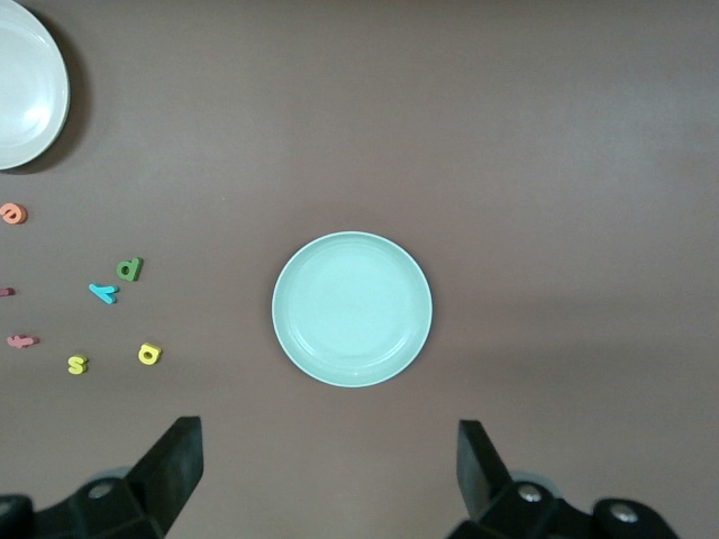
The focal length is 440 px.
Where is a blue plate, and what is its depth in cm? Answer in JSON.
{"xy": [353, 298], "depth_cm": 55.8}
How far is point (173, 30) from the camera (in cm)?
51.7
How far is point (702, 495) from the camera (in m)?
0.596
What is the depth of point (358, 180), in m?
0.540
